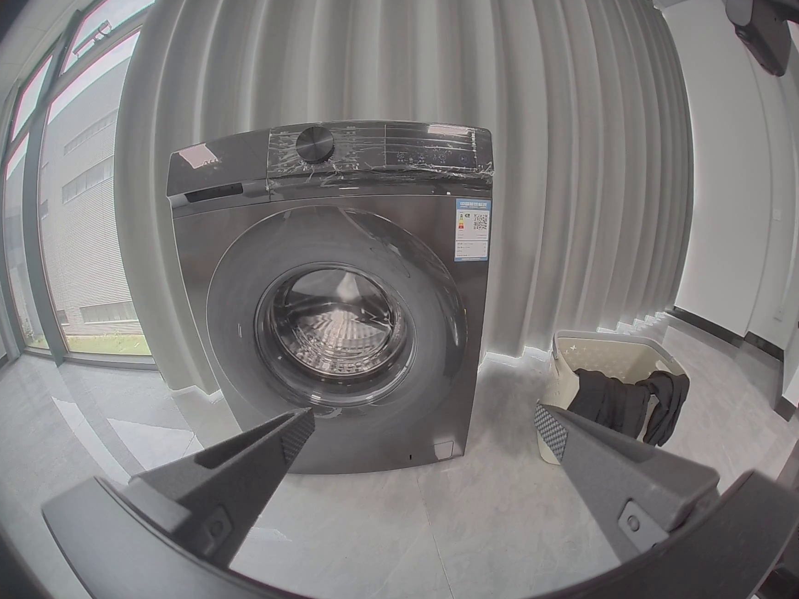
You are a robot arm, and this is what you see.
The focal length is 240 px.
Input: Depth to the blue-and-white label sticker, please.
Output: 39.7 centimetres
Input: What is the true length of the blue-and-white label sticker, not its size in pixels?
Output: 10.8 centimetres
Input: Report the depth value at the grey washing machine.
Output: 34.4 centimetres
